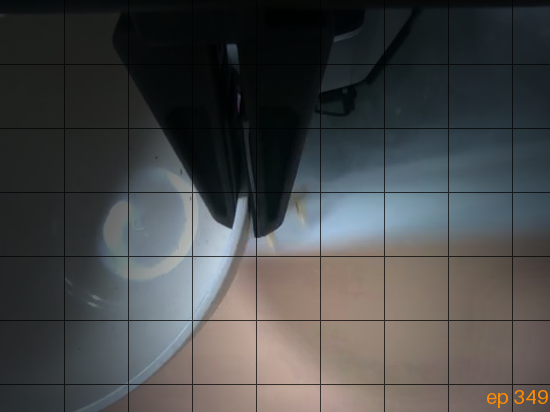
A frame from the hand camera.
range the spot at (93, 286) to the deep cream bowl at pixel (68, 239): 2.4 cm
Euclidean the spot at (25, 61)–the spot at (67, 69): 1.5 cm
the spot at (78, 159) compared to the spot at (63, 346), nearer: the spot at (63, 346)
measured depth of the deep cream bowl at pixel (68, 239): 15.9 cm
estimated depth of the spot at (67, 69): 15.0 cm
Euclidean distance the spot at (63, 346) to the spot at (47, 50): 11.4 cm
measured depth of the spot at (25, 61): 14.5 cm
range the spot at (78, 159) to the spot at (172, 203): 4.8 cm
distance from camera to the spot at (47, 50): 14.4 cm
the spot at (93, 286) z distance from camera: 15.3 cm
